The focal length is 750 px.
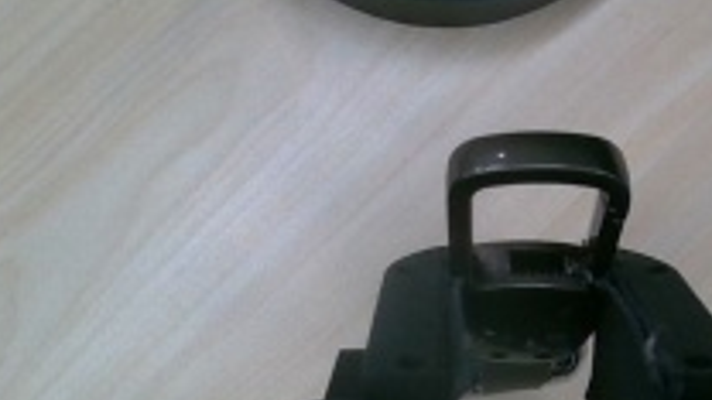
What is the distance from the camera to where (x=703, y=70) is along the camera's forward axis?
0.761ft

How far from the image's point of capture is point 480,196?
23.6 cm

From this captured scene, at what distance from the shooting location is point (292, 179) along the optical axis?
0.791ft

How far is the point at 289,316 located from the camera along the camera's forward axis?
9.40 inches

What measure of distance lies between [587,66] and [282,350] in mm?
133

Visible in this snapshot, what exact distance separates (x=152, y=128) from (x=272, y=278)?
0.06m

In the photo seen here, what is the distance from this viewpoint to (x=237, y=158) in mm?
243

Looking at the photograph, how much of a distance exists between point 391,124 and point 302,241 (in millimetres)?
46

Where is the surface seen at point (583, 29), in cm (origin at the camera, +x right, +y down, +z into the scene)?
(7.3, -5.5, 23.6)

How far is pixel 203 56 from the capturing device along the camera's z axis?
24.5 centimetres

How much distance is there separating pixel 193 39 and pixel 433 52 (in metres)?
0.07

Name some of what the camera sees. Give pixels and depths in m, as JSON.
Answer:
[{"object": "fob", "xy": [518, 312], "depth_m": 0.109}]

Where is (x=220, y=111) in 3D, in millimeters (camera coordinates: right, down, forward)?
(-41, -27, 244)

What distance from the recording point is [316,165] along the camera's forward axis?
0.24 metres

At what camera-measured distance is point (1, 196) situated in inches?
9.78
